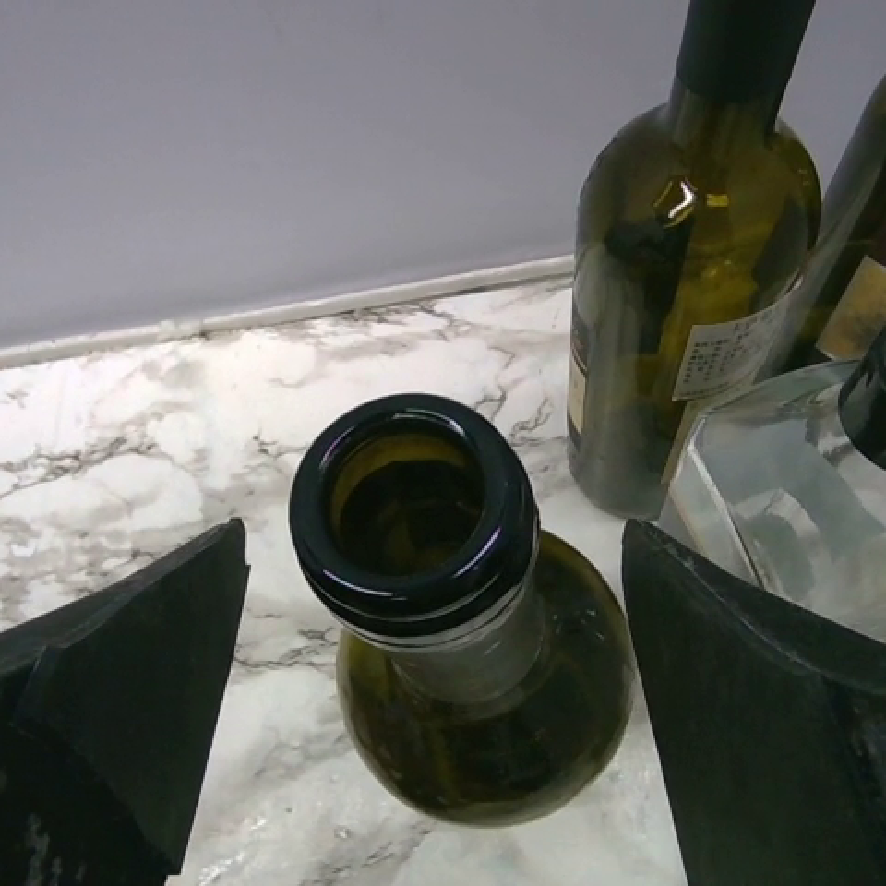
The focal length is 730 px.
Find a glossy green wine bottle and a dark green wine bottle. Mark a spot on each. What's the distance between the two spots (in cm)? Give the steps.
Glossy green wine bottle: pixel (698, 213), depth ≈ 20.0 cm
Dark green wine bottle: pixel (530, 730), depth ≈ 14.9 cm
Difference in the image plane ≈ 13.4 cm
Depth difference = 20.0 − 14.9 = 5.1 cm
Total distance = √(difference in the image plane² + depth difference²) = √(13.4² + 5.1²) = 14.3 cm
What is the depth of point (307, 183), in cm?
39.4
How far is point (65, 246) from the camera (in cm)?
41.3
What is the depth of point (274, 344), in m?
0.454
